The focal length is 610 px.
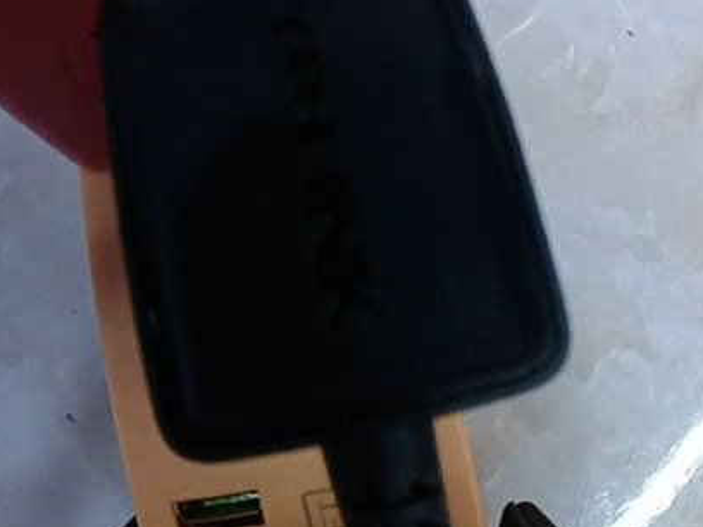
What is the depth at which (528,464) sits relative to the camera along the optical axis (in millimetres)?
109

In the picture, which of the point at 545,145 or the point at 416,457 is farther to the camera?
the point at 545,145

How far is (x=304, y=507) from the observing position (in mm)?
80

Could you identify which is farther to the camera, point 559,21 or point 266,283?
point 559,21

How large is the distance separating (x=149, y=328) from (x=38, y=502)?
90 millimetres

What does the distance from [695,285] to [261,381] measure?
103mm

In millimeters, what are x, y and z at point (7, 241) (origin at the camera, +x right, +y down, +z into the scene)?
(-74, -4, 117)

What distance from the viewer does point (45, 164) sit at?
119mm

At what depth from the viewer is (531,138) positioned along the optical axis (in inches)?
4.65

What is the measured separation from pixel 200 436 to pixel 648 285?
99mm

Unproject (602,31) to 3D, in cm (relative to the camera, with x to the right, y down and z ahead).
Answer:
(5.6, -5.1, 12.1)

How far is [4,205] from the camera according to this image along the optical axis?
0.387ft

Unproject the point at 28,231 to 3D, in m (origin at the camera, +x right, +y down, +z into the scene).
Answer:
(-0.069, -0.006, 0.117)

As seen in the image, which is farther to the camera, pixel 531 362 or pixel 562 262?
pixel 562 262

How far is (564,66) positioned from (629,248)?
41 mm

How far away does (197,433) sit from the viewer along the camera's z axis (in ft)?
0.156

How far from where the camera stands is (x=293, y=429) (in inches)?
1.87

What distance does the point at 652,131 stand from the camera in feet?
0.388

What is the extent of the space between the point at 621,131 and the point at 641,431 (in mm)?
62

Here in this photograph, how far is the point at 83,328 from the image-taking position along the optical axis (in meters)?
0.114

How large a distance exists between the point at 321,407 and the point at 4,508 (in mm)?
103
